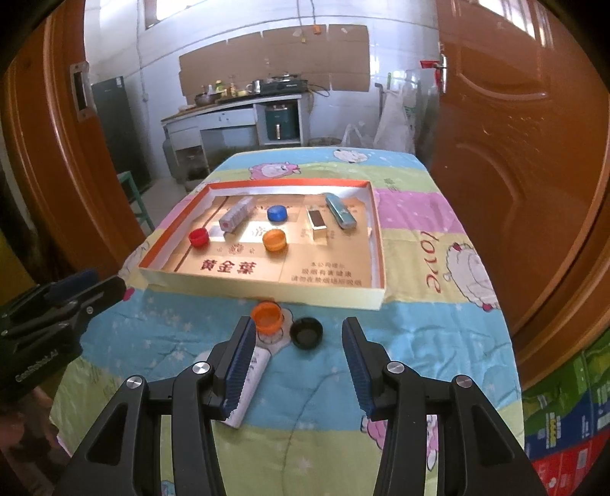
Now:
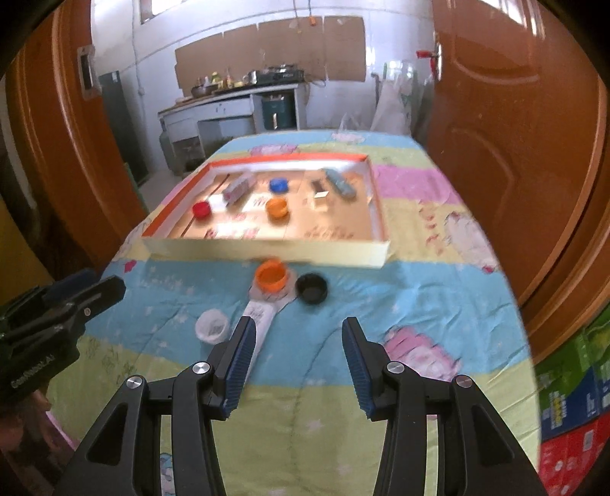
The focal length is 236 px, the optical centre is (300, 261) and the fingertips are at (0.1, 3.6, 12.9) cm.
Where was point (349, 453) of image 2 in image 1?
[336, 492]
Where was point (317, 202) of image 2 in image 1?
[316, 234]
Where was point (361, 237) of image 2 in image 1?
[359, 275]
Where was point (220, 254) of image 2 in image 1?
[217, 289]
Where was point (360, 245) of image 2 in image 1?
[356, 289]
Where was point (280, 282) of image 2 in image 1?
[275, 325]
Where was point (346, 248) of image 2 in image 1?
[342, 291]
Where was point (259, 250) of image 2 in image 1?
[255, 289]
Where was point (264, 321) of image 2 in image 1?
[259, 366]
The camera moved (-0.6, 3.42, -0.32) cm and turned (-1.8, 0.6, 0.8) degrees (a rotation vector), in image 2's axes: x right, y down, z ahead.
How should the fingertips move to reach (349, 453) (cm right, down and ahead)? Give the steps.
Same point in image 1: (336, 492)
Lens distortion: too large to triangulate
Depth by eye ≈ 11.9 cm
Right of the camera ≈ 3.4 cm
Down from the camera ≈ 13.2 cm
Offset = (right, down, depth) − fingertips = (3.4, 13.2, 11.9) − (0.1, 3.6, 12.9) = (3.3, 9.6, -1.0) cm
If I closed now, would that point be between the fingertips? no
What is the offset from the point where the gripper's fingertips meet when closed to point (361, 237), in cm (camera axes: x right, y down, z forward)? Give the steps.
Same point in image 1: (359, 275)
Lens distortion: small
With the camera's turn undone = (359, 275) rotated by (1.8, -0.6, -0.8) degrees = (356, 267)
Parallax in y = 267 − 237 = 30 px
Pixels from centre = 267 − 261 = 6 px
Depth = (focal length × move down − pixels from centre × move ahead) ÷ parallax = (236 × 3.42 − 6 × (-0.32)) ÷ 30 = (807.12 − (-1.92)) ÷ 30 = 809.04 ÷ 30 = 27.0 cm
Right of the camera = (x − centre x) × depth ÷ focal length = (361 − 300) × 27.0 ÷ 236 = 7.0 cm
Down from the camera = (y − centre y) × depth ÷ focal length = (237 − 261) × 27.0 ÷ 236 = -2.7 cm
Offset = (right, down, depth) − fingertips = (7.0, -2.7, 27.0) − (0.1, 3.6, 12.9) = (6.9, -6.3, 14.1) cm
If I closed now, would that point be between the fingertips? no
